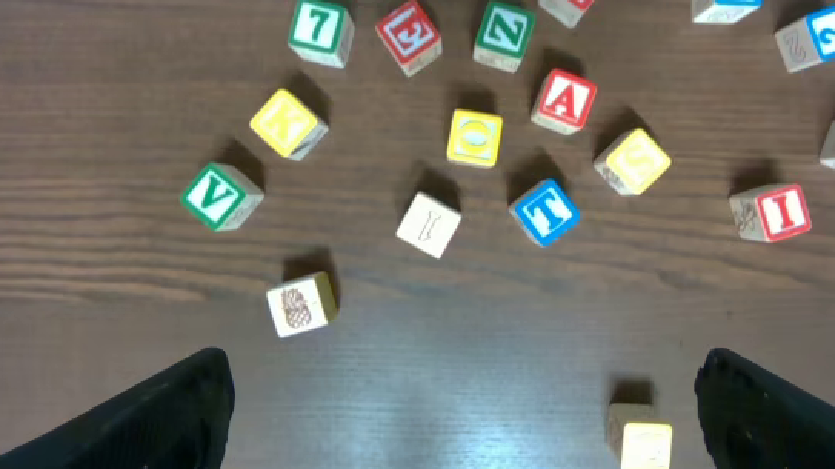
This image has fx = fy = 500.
1. For my lab report, what is the width of the yellow block at pixel (638,162)?
[1] 29 mm [2] 14 mm [3] 60 mm
1
2. The yellow cube at pixel (475,128) is how far from the yellow-topped cube at pixel (288,125)?
[1] 523 mm [2] 111 mm [3] 241 mm
2
3. Tell me how wide the yellow cube at pixel (475,128) is. (in millimetres) A rough figure will do.
28 mm
